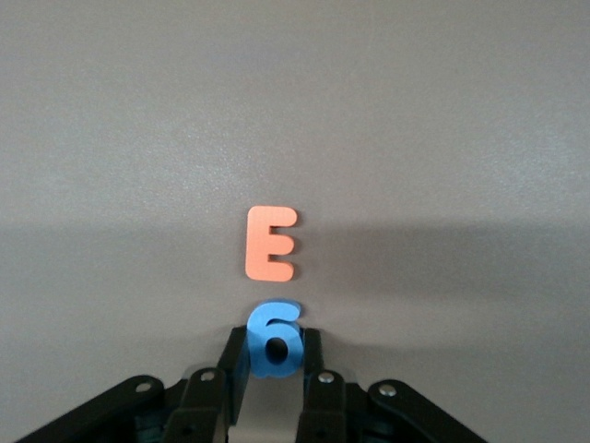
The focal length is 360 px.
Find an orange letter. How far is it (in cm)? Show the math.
Pixel: (263, 244)
Endpoints: (268, 281), (272, 207)
Size in the image = √((272 - 268)² + (281 - 207)²) = 74 px
Actual size ≈ 3.1 cm
Depth = focal length · actual size / size in the image = 360 · 3.1 / 74 = 15.1 cm
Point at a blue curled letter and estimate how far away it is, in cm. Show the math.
Pixel: (273, 317)
Endpoints: (272, 300), (277, 376)
Size in the image = √((277 - 272)² + (376 - 300)²) = 76 px
Actual size ≈ 3.3 cm
Depth = focal length · actual size / size in the image = 360 · 3.3 / 76 = 15.6 cm
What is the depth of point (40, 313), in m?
0.17
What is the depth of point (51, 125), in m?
0.16
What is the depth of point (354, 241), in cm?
15.6
